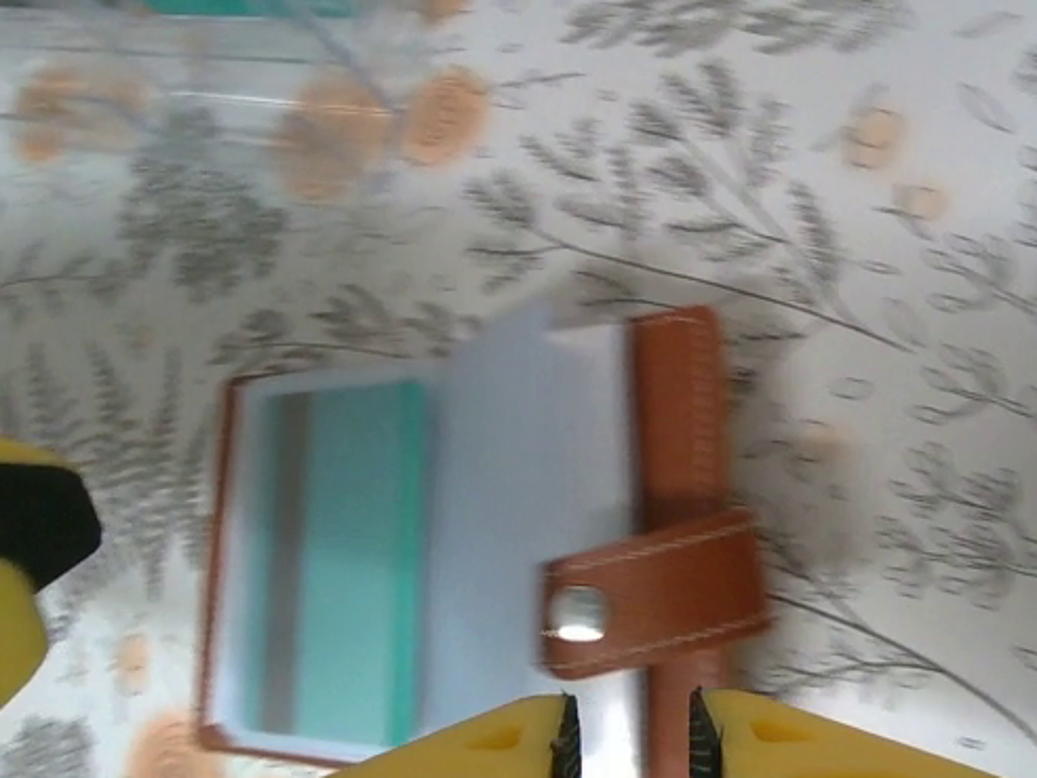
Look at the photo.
### What is the depth value of the card holder at (x=677, y=591)?
14.2 centimetres

